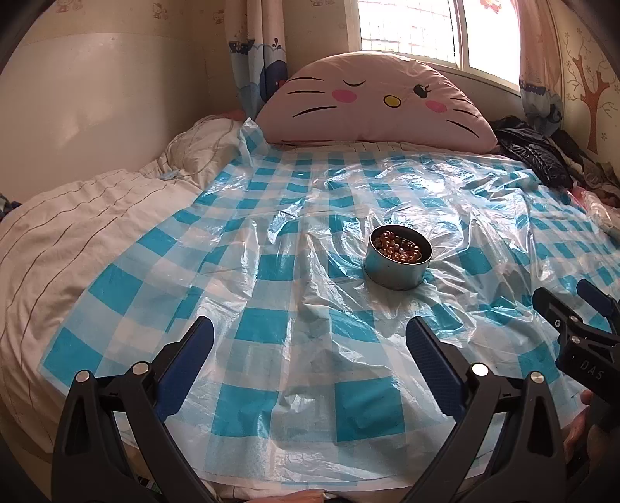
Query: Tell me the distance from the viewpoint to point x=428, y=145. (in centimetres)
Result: 83.0 centimetres
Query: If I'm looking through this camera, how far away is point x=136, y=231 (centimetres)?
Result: 29.7 centimetres
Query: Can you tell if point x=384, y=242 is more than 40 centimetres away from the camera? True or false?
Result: false
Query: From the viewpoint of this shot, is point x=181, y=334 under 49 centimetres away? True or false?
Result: true
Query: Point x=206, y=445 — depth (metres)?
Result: 0.137 metres
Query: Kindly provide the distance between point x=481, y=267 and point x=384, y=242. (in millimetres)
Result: 178 millimetres
